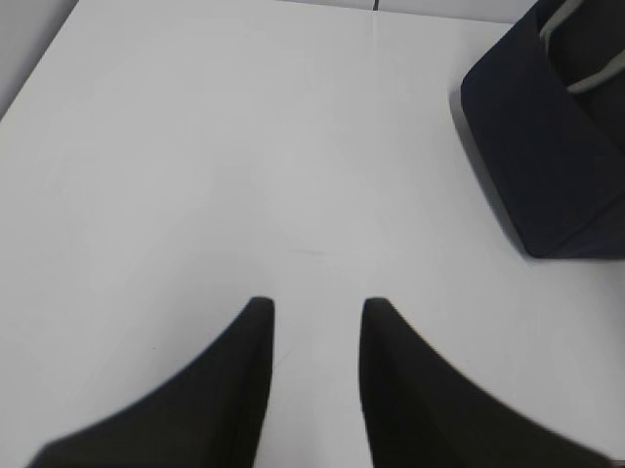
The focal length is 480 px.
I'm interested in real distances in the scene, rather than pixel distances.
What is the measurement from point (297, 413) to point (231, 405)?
11.71 inches

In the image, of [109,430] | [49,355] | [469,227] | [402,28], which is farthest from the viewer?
[402,28]

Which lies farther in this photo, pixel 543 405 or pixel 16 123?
pixel 16 123

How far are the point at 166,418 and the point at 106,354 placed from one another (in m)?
0.332

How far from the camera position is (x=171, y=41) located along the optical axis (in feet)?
2.021

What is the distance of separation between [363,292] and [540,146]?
0.662 feet

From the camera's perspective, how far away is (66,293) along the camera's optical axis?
1.272 feet

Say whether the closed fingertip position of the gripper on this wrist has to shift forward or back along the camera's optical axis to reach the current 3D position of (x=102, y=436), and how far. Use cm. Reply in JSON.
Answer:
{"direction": "back", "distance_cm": 6.0}

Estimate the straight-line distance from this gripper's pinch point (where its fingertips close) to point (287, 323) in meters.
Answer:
0.273

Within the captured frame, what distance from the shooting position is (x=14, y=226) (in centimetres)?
42.3

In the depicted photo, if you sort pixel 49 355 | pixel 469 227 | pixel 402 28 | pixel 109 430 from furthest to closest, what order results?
1. pixel 402 28
2. pixel 469 227
3. pixel 49 355
4. pixel 109 430

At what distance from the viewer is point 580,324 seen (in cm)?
40.8

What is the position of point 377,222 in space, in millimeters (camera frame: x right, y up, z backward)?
(62, -5, -459)

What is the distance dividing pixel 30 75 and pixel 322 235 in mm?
390

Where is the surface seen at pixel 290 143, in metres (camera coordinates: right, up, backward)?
(-0.023, 0.080, -0.518)

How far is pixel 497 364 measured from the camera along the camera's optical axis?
380 millimetres

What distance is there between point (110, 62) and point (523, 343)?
0.536 m

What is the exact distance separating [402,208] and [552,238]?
0.436ft

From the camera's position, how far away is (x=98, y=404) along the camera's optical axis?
338 mm

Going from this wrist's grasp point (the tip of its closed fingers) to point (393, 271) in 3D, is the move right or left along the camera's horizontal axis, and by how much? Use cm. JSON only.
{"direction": "right", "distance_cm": 7.0}

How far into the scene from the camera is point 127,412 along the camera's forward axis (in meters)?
0.068

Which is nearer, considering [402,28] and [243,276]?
[243,276]

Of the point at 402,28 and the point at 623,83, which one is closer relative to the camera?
the point at 623,83

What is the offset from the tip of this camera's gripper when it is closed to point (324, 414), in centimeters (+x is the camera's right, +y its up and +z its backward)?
(0.7, -11.0, -22.6)

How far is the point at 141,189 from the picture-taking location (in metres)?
0.461

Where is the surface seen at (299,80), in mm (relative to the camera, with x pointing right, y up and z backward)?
(-16, 168, -589)

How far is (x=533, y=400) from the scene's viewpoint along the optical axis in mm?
365
